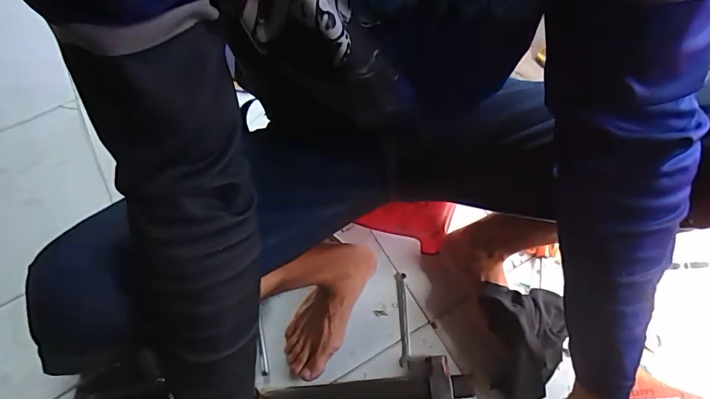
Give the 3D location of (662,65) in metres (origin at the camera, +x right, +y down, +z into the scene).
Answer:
(0.181, -0.079, 0.244)

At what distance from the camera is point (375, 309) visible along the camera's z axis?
687 millimetres

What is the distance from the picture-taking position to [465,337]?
63.7 centimetres

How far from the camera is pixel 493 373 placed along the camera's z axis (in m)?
0.60

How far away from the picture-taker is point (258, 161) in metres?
0.37

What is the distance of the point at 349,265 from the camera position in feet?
2.01

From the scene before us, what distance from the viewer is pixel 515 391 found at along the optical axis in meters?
0.59

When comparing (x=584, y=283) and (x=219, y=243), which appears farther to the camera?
(x=584, y=283)

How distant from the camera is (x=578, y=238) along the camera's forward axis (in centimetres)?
34.6

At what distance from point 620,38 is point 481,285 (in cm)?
43.5

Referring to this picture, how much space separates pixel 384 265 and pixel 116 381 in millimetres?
451

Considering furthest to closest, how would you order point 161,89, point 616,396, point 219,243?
point 616,396
point 219,243
point 161,89

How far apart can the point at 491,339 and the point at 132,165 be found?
1.726 ft

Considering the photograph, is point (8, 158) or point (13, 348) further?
point (8, 158)

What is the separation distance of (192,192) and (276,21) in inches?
5.13

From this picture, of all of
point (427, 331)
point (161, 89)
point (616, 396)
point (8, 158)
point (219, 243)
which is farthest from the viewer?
point (8, 158)

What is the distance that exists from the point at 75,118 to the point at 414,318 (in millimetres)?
817

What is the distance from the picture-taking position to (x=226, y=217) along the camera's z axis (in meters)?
0.31

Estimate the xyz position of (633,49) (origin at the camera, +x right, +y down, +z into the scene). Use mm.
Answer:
(166, -90, 248)

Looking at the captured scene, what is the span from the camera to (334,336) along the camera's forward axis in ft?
2.08

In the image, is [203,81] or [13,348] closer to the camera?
[203,81]

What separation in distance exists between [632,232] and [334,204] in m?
0.26

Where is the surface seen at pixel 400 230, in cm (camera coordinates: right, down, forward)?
(7.2, 4.9, 65.3)
